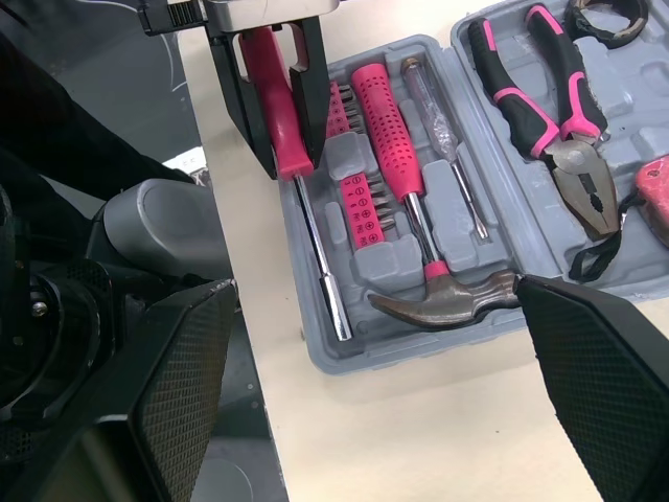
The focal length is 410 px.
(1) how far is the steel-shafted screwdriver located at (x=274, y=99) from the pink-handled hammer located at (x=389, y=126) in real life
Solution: Somewhere around 7.8 centimeters.
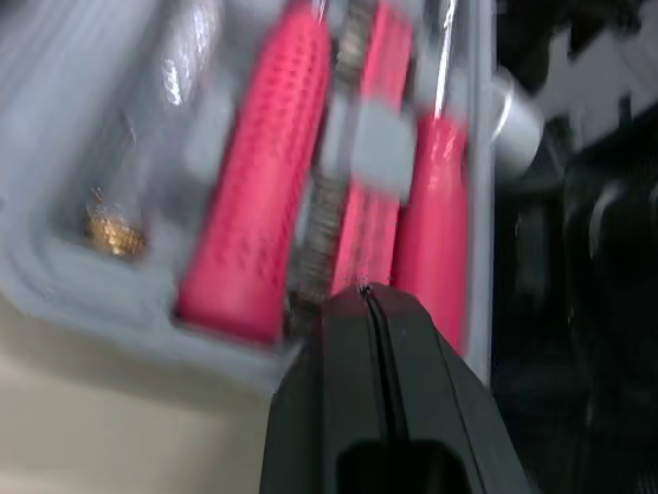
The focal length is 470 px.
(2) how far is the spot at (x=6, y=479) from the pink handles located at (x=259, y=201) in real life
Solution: Somewhere around 7.7 centimeters.
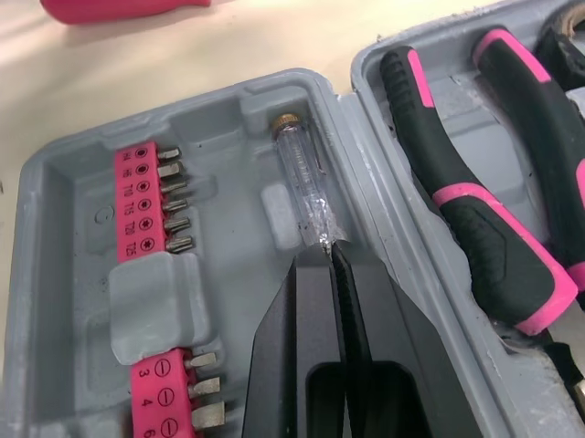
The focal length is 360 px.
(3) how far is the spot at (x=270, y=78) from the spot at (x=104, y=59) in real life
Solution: Somewhere around 11.2 centimeters.
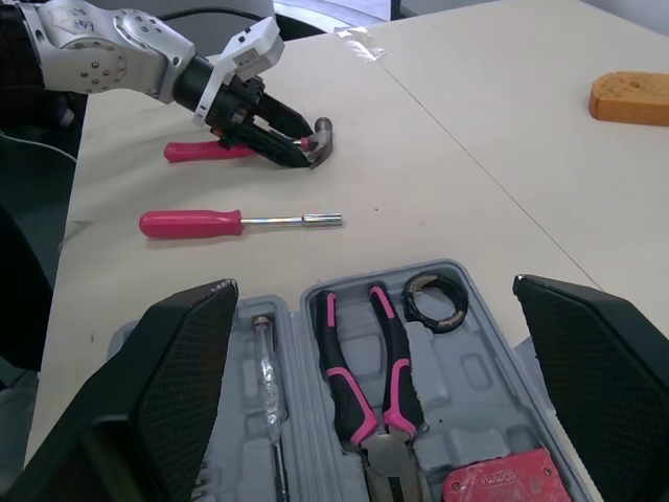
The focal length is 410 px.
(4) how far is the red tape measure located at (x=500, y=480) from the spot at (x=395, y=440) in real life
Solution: Somewhere around 5.4 centimeters.
